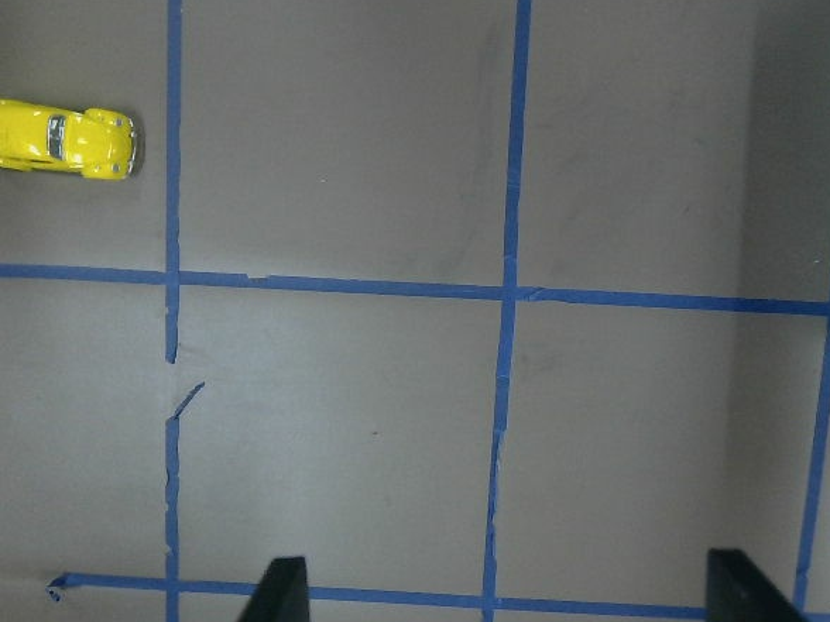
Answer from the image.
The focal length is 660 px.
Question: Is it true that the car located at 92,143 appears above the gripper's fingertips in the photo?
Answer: Yes

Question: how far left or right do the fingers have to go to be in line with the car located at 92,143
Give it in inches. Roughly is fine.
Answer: Left: 10 in

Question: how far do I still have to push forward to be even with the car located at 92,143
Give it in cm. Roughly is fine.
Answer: 30 cm

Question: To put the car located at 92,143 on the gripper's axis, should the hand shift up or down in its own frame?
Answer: Up

